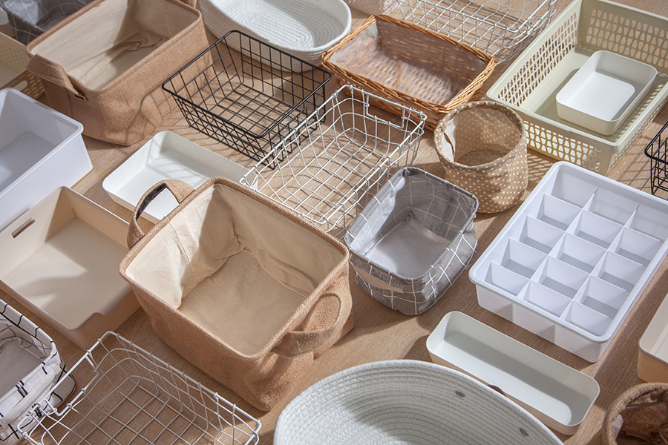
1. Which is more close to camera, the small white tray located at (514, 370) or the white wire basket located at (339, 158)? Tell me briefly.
Looks like the small white tray.
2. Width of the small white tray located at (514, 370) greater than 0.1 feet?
Yes.
